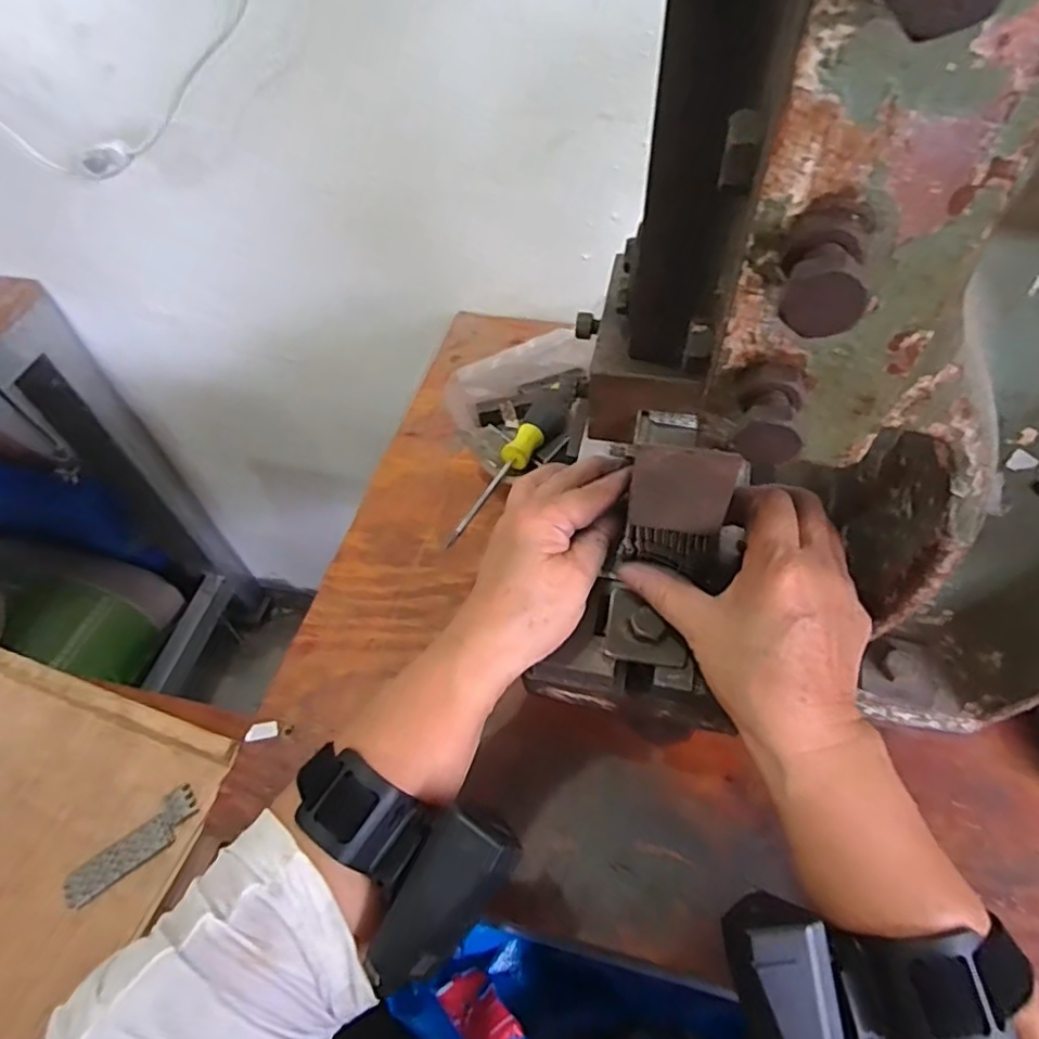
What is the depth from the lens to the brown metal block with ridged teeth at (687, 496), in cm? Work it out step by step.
Edges: (629, 484), (747, 484)
Physical size across the view ≈ 5.3 cm
Size in the image = 747 − 629 = 118 px
Focal length ≈ 650 px
Distance from the camera = focal length × physical size / size in the image = 650 × 5.3 / 118 = 29.2 cm
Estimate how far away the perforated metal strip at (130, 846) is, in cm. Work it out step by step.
Edges: (65, 903), (196, 797)
Physical size across the view ≈ 10.6 cm
Size in the image = √((196 − 65)² + (903 − 797)²) = 169 px
Distance from the camera = focal length × physical size / size in the image = 650 × 10.6 / 169 = 40.8 cm
